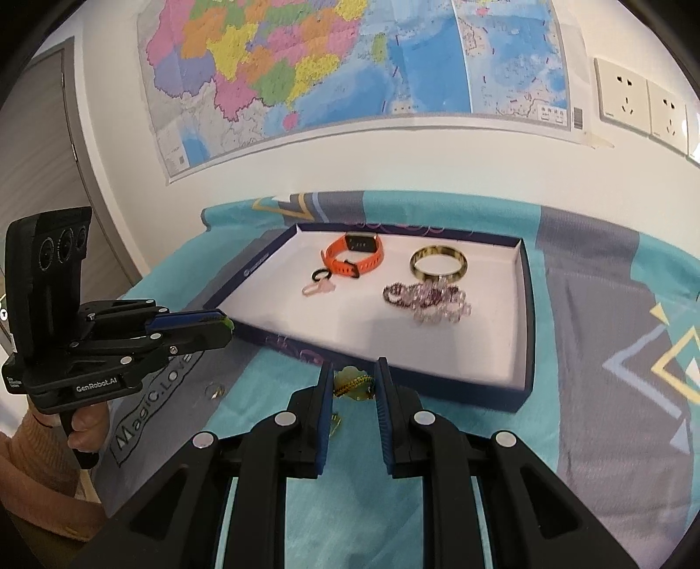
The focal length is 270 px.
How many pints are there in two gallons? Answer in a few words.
16 pints

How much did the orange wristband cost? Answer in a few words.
Can't tell from the photo.

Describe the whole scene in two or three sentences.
A shallow white box with a dark rim sits on a teal and grey patterned cover, holding an orange wristband, a patterned bangle and some beaded jewellery. In front of it, a black gripper holds a small green and gold item, and a hand on the left holds another black gripper. A colourful map hangs on the white wall behind.

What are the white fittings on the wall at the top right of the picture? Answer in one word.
Sockets

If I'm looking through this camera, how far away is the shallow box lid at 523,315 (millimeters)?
Maybe 191 millimetres.

